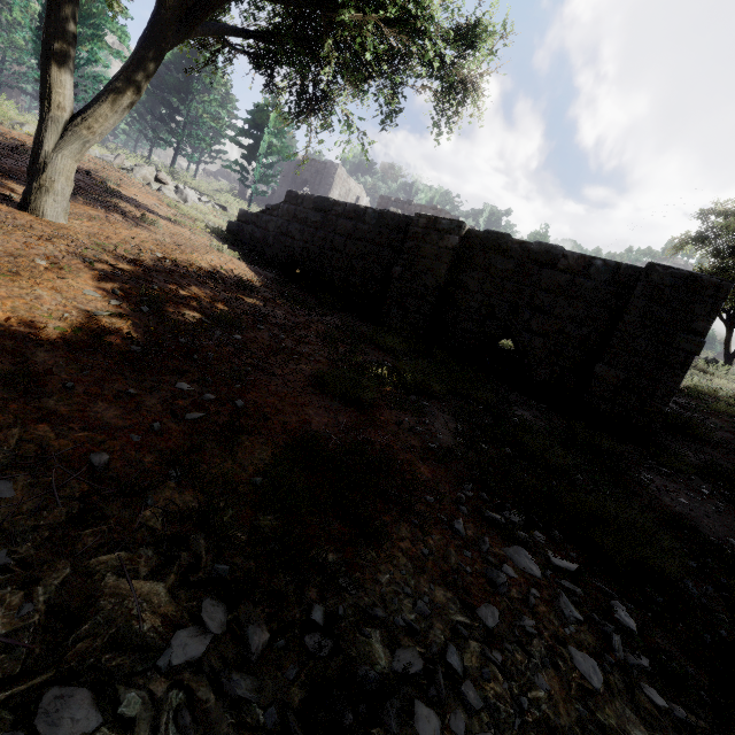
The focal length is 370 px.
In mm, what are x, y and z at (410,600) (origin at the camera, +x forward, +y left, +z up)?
(2135, -250, -1351)

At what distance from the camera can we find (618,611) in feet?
8.60

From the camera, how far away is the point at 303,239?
1116 centimetres

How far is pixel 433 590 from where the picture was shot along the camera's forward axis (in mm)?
2252

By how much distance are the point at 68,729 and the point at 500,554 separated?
101 inches

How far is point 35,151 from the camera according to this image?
523 centimetres

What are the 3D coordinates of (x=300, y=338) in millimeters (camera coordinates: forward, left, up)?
(5910, 1080, 471)

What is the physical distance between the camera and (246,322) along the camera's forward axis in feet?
18.6

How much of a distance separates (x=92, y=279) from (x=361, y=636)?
4731 millimetres

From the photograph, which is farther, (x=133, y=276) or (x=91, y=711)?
(x=133, y=276)

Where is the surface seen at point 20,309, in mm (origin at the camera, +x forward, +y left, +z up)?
(3119, 2949, 492)

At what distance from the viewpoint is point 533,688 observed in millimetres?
1906

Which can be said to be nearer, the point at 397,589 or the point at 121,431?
the point at 397,589

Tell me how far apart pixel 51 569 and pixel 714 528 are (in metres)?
6.36

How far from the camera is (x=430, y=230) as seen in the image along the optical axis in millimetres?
8875

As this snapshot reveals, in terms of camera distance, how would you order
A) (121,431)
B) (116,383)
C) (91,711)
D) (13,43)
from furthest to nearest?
(13,43) → (116,383) → (121,431) → (91,711)

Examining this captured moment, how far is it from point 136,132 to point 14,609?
235 ft

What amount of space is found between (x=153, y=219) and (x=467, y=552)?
28.9 ft

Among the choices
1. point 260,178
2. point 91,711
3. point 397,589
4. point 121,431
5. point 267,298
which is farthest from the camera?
point 260,178

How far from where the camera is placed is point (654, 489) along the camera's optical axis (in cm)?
505

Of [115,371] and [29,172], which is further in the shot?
[29,172]

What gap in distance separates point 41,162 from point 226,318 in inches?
139

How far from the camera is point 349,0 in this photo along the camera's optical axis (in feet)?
18.3
